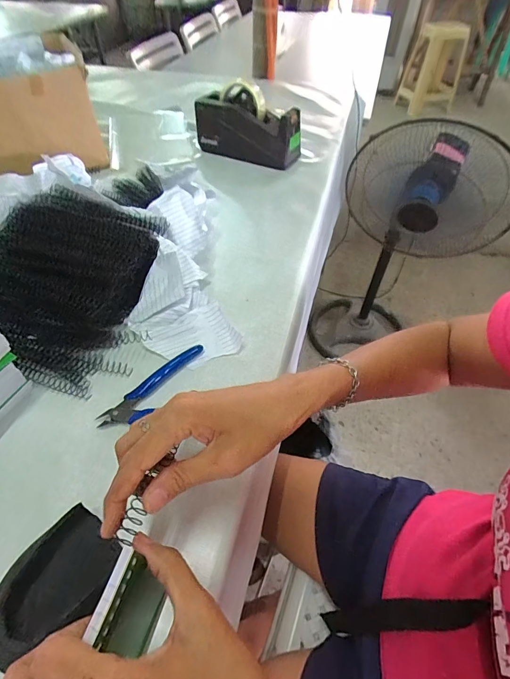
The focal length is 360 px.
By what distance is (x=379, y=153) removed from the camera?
822 mm

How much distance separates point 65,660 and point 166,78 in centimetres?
135.3

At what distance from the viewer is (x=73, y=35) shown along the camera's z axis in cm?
203.2

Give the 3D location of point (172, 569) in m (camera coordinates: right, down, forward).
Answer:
(-0.049, 0.137, 0.215)

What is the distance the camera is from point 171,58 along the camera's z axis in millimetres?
1540

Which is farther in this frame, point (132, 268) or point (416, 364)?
point (132, 268)

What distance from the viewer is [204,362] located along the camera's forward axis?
393 millimetres

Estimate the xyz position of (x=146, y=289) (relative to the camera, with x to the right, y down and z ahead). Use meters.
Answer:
(-0.128, -0.059, 0.430)

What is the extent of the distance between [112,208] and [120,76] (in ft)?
3.43

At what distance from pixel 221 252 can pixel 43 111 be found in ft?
1.18

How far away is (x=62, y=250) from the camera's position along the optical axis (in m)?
0.41

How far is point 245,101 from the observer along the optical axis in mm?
654

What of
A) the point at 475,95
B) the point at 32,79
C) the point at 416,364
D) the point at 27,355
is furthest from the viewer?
the point at 475,95

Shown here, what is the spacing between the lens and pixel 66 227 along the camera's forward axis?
0.42 metres

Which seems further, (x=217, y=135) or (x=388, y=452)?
(x=388, y=452)

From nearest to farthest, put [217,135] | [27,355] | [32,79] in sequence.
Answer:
[27,355] → [32,79] → [217,135]

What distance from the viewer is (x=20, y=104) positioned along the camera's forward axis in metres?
0.54

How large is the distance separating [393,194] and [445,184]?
0.387 ft

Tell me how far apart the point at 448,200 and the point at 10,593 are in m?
0.98

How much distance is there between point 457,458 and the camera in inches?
45.00

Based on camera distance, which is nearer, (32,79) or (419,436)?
(32,79)

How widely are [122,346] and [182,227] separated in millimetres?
182

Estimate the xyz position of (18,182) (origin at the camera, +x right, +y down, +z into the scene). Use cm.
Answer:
(-32.6, -21.6, 50.0)
